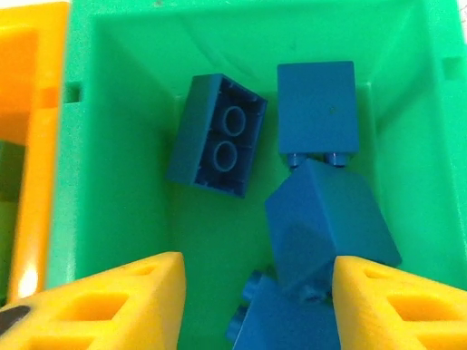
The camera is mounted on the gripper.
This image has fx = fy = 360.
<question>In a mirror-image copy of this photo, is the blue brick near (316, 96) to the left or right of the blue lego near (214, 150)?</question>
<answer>left</answer>
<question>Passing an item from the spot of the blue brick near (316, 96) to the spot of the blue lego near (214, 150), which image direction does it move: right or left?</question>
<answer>left</answer>
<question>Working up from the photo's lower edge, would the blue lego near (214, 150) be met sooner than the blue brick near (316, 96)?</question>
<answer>yes</answer>
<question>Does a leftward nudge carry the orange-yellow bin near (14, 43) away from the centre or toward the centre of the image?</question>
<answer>away from the centre</answer>
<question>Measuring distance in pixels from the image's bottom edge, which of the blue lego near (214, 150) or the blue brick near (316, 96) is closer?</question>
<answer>the blue lego</answer>
